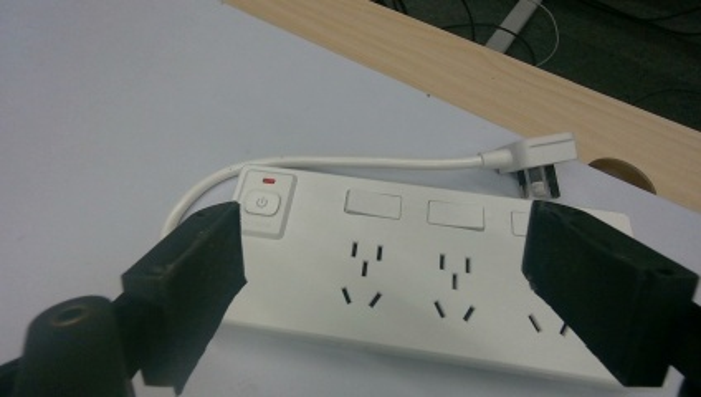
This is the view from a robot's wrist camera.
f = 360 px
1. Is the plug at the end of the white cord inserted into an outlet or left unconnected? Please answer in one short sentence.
The plug is left unconnected.
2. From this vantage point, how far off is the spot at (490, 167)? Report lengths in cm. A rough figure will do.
Approx. 21 cm.
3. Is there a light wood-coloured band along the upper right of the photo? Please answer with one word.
Yes
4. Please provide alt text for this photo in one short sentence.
A white power strip lies on a pale surface between two dark gripper fingers.
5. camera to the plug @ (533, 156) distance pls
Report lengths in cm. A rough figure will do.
Approx. 20 cm.
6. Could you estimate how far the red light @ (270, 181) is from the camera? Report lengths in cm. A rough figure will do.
Approx. 20 cm.
